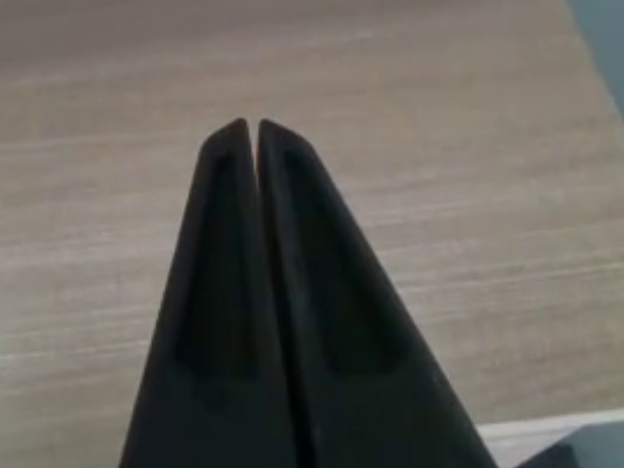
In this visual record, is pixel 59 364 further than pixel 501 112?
No

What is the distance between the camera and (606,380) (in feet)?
1.43

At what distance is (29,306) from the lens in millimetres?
428

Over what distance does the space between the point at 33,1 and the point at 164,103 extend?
5.48 inches

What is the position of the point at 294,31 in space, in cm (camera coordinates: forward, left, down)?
(53.1, 1.3, -14.3)

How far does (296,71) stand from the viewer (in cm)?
51.7

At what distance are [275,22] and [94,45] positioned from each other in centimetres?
13.0

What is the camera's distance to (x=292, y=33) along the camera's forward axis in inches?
20.88

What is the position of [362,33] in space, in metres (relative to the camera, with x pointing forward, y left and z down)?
(0.534, -0.033, -0.140)

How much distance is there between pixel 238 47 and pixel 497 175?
0.624 ft

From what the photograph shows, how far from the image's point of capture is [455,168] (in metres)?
0.49

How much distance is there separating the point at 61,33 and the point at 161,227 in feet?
0.57

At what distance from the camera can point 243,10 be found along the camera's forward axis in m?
0.54

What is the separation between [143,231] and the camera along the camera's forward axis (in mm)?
454

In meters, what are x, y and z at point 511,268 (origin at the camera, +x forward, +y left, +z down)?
(0.463, -0.112, 0.019)

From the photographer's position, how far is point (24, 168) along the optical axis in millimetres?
468

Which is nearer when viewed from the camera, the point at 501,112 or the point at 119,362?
the point at 119,362

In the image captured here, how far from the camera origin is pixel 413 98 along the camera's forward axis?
1.683 feet

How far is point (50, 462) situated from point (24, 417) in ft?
0.09

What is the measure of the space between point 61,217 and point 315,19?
0.744 ft
